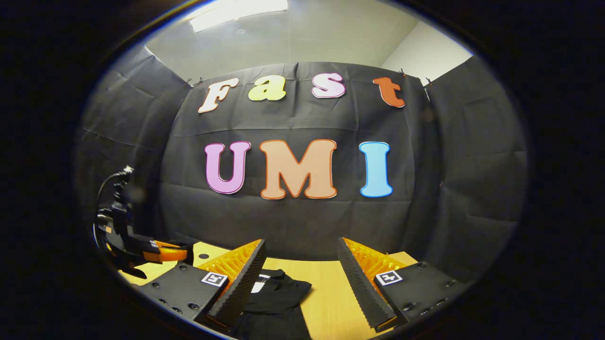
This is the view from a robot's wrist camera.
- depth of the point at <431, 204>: 60.8 cm
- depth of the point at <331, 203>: 68.6 cm
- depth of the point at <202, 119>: 76.6 cm
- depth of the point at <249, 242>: 72.2 cm
